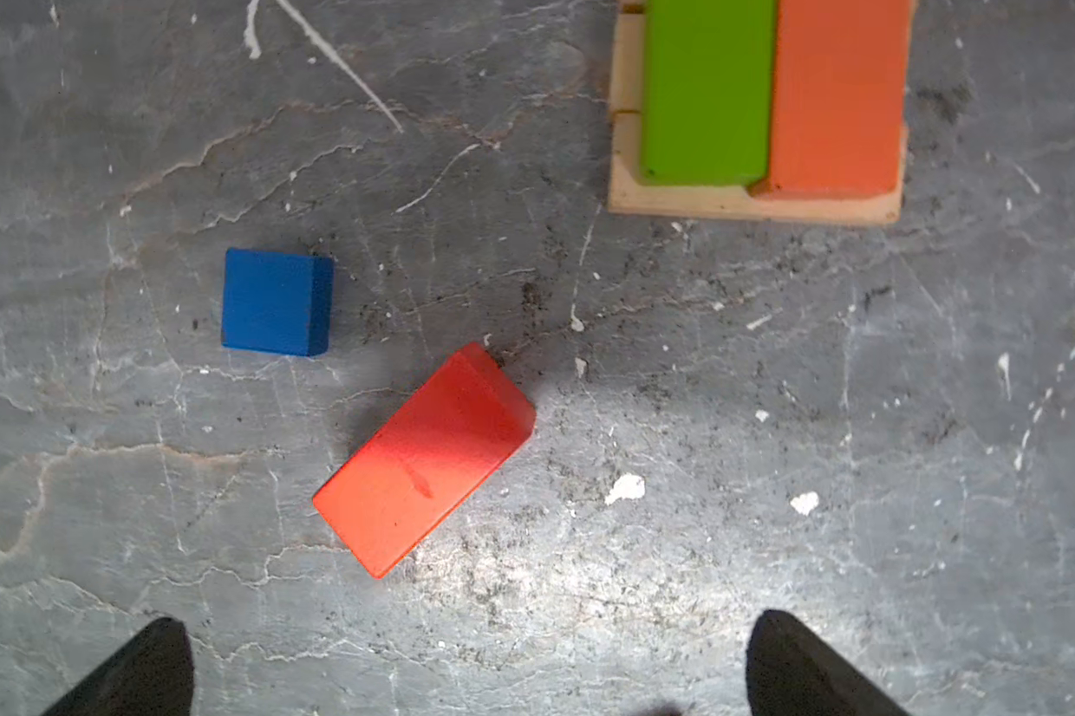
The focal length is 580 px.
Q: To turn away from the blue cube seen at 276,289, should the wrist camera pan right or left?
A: right
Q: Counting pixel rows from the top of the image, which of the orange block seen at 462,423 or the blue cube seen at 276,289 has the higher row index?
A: the orange block
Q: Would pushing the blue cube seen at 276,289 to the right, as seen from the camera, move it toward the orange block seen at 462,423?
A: yes
